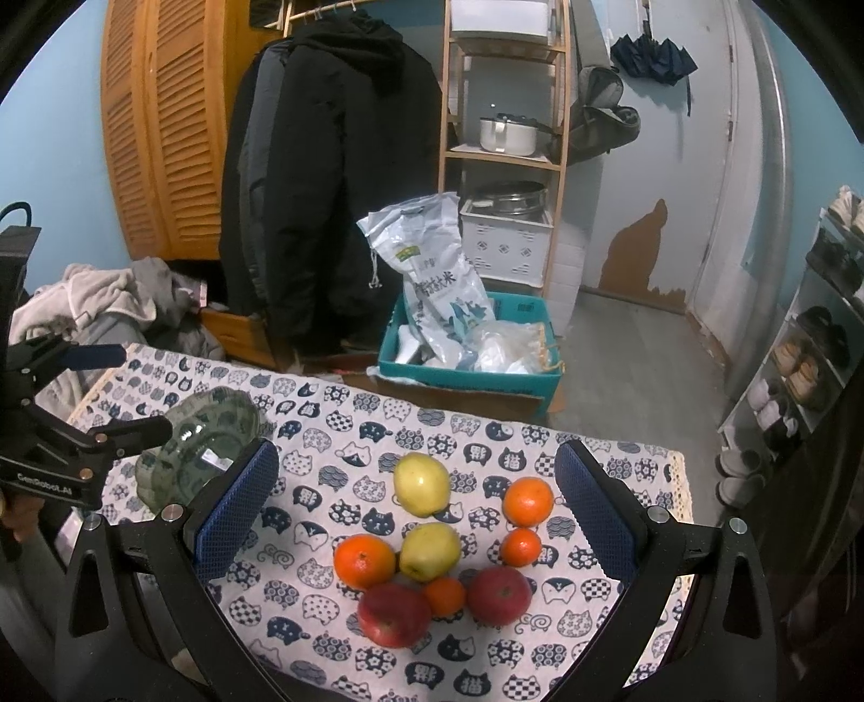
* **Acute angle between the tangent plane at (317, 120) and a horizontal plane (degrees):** 72
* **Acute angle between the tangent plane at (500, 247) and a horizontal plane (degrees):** 90
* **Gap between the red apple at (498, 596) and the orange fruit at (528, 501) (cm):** 6.7
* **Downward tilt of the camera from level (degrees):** 40
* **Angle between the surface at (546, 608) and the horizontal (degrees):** 0
